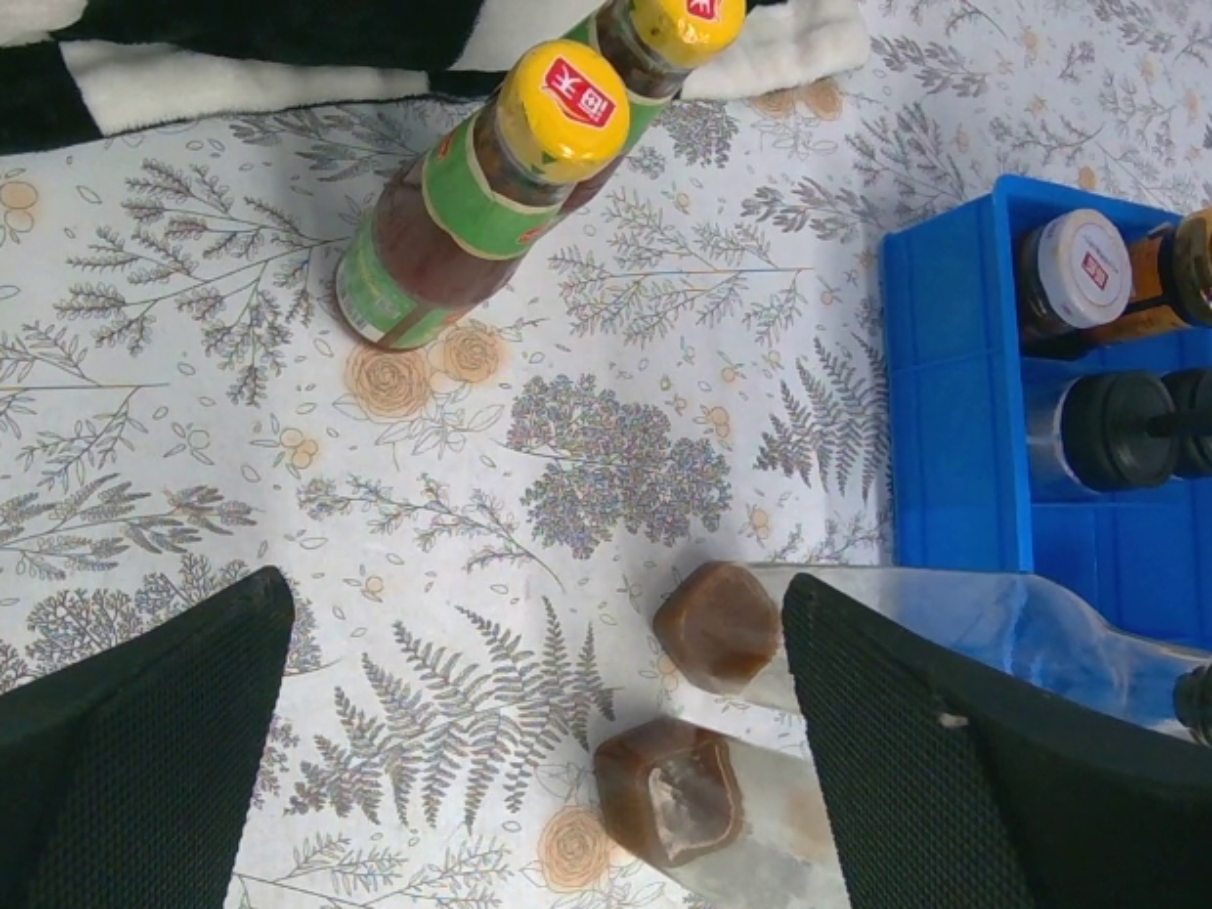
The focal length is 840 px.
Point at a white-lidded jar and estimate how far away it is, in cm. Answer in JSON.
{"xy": [1074, 274], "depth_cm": 42.5}
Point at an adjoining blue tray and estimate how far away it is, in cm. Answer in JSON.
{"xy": [1136, 548], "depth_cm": 54.1}
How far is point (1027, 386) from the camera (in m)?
0.456
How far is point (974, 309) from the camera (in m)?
0.445
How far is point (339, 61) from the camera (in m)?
0.346
